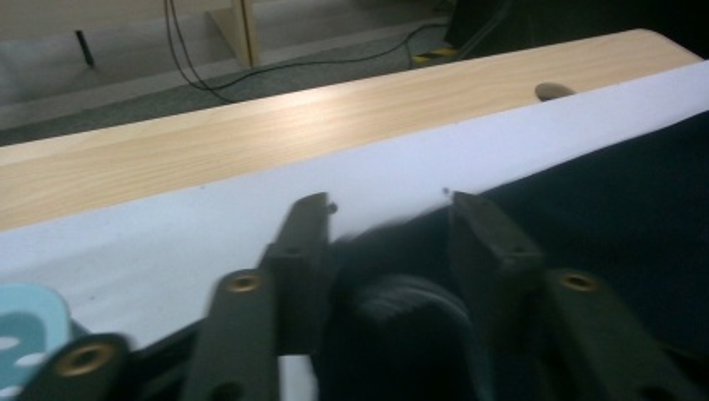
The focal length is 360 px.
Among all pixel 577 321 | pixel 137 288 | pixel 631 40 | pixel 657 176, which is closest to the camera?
pixel 577 321

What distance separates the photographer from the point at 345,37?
1615mm

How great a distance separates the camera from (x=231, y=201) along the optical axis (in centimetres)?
23.1

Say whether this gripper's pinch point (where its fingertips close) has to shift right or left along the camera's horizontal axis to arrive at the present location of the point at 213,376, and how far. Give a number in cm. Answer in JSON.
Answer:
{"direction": "left", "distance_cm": 3.0}

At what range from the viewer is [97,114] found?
1.177 meters

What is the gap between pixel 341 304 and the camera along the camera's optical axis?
18.4 centimetres

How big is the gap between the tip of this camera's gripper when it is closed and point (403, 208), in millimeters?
132

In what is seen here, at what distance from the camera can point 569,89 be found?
386mm

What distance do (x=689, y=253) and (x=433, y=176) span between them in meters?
0.168

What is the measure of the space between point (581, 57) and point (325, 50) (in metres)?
1.259

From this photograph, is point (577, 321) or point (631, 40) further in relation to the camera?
point (631, 40)

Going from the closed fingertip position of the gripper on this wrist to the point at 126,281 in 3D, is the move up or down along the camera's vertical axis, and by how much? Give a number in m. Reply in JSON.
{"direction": "down", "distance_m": 0.037}

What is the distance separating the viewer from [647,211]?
0.250m

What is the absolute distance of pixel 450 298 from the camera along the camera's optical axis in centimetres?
18.4

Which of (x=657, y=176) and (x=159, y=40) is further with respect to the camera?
(x=159, y=40)

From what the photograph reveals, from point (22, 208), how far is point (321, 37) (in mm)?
1541

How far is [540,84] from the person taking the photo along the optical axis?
38.5 centimetres

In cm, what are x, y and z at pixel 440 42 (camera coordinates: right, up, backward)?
(40.1, 72.8, -167.0)

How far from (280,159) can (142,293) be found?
135 mm

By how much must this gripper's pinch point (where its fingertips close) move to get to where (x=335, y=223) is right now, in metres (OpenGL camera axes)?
(-0.022, -0.008, -0.116)

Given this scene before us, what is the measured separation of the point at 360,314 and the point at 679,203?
0.251 m

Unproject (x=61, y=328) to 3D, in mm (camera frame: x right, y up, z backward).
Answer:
(-81, -36, -99)

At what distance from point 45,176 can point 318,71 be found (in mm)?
1292

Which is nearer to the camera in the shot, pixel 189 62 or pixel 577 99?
pixel 577 99

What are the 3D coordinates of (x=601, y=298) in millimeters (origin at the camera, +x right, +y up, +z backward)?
(44, -18, -64)

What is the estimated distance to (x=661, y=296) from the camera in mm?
209

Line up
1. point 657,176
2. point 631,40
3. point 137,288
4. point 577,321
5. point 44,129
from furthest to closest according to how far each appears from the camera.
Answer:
point 44,129 > point 631,40 > point 657,176 > point 137,288 > point 577,321
